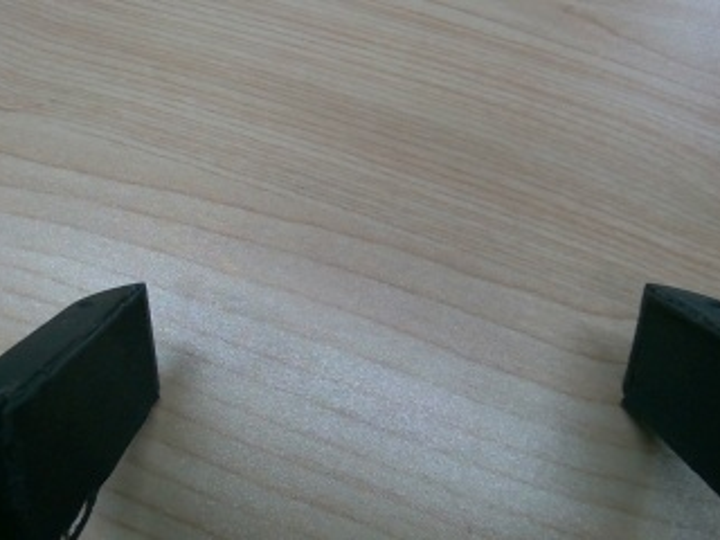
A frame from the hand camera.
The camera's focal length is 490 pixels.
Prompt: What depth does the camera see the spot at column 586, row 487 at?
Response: Roughly 0.090 m.

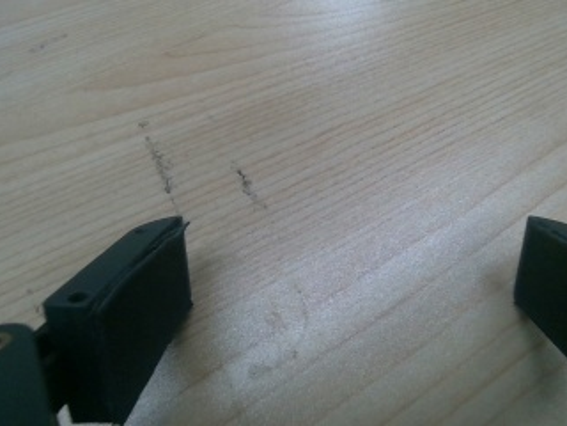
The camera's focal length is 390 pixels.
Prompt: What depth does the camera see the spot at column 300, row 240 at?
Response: Roughly 0.107 m.

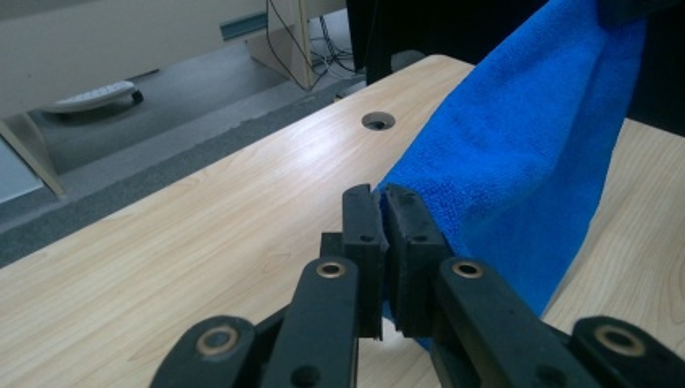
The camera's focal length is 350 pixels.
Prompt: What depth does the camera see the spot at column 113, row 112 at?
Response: Roughly 1.691 m.

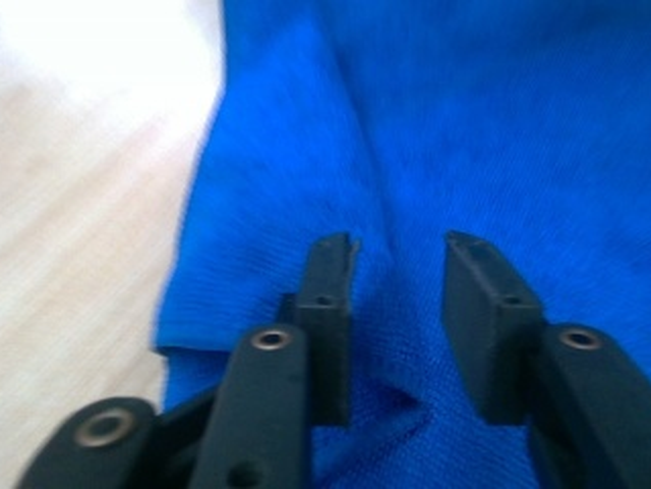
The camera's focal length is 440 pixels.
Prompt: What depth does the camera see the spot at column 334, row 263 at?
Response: Roughly 0.087 m.

